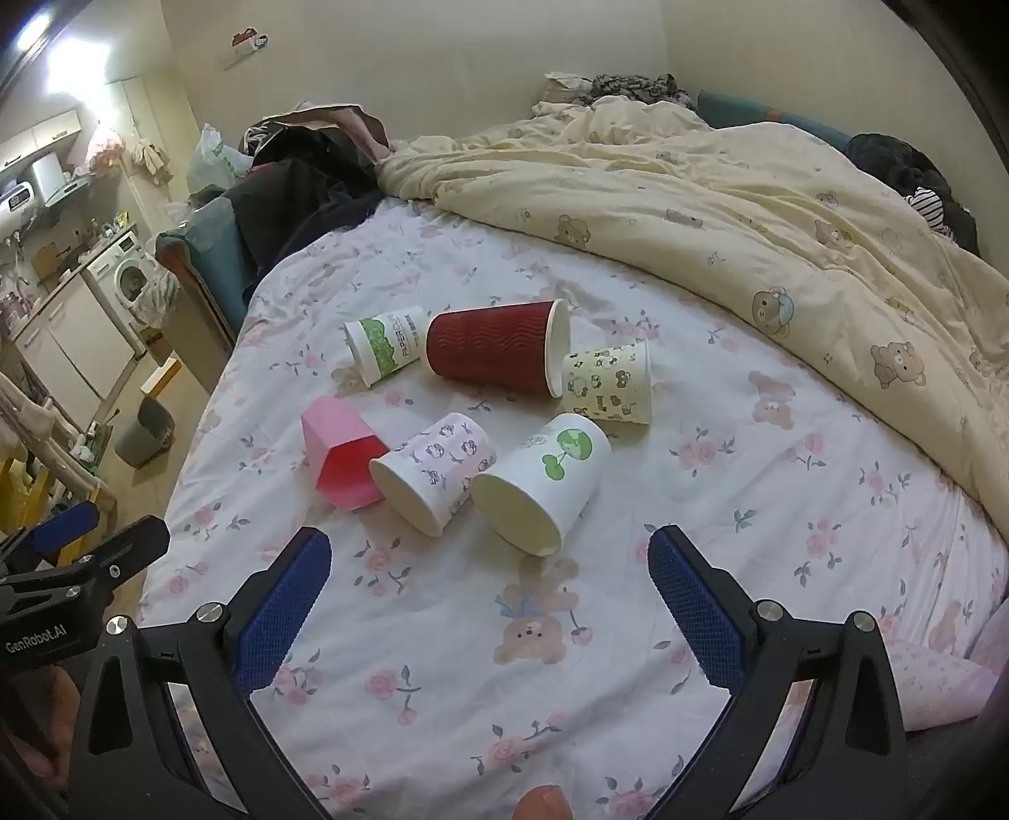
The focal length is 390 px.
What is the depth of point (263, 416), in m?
0.377
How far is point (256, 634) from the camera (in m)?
0.063
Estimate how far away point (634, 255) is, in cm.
42.0
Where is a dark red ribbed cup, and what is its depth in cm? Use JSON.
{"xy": [509, 345], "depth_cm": 31.0}
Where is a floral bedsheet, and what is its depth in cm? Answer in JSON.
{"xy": [394, 710], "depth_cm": 18.6}
